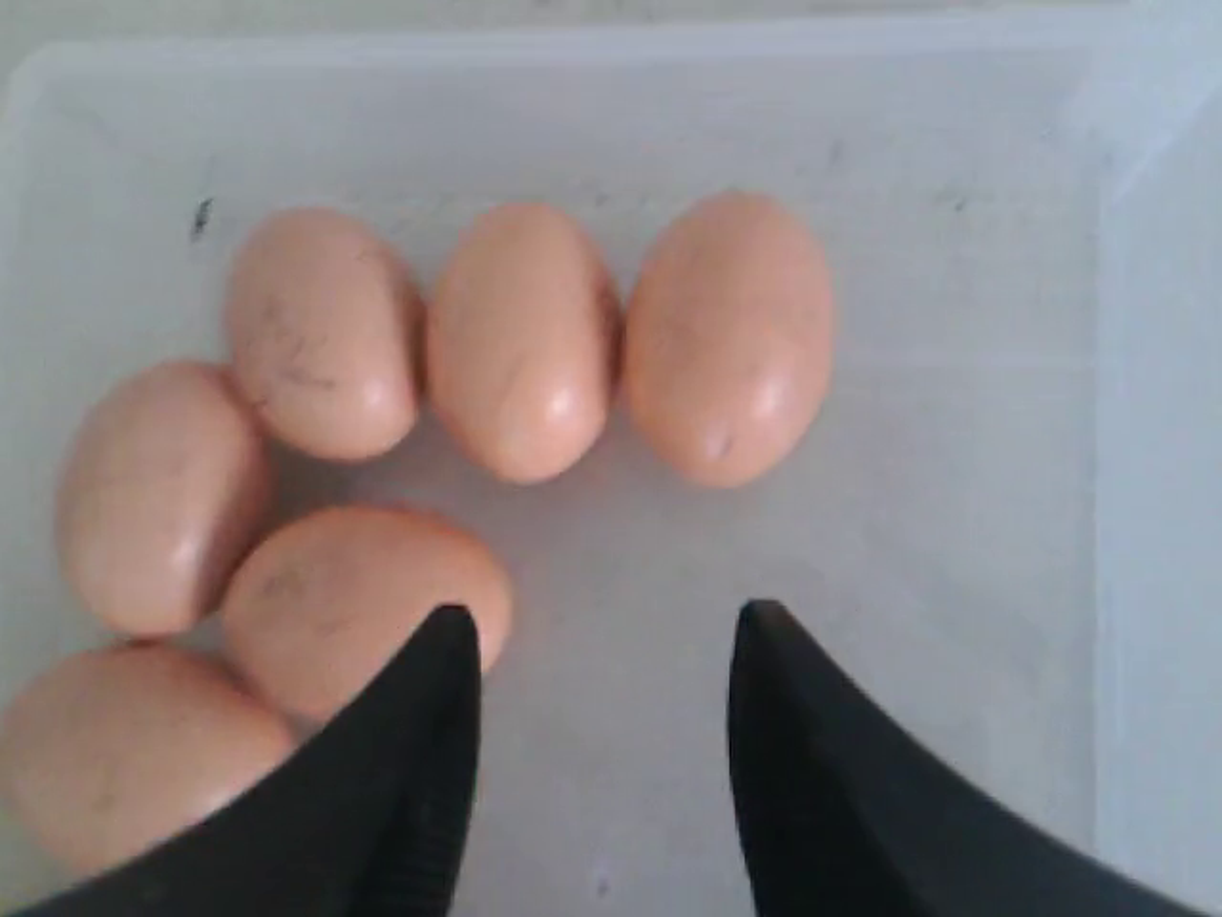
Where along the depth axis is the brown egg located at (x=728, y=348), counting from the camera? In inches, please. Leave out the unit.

7.1

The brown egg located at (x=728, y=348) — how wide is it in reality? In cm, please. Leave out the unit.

4.0

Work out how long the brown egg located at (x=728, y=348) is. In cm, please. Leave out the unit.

5.9

